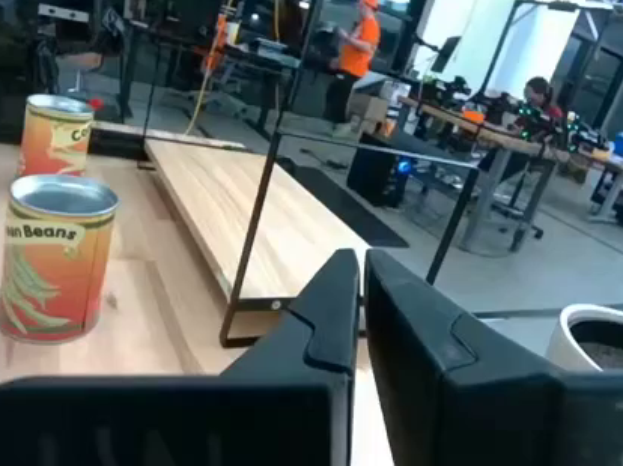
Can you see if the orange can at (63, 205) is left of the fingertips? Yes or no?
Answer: Yes
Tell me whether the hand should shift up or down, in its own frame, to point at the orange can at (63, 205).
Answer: Down.
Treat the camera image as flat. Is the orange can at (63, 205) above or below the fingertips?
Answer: Above.
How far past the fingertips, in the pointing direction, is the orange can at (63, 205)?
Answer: Approx. 202 millimeters.
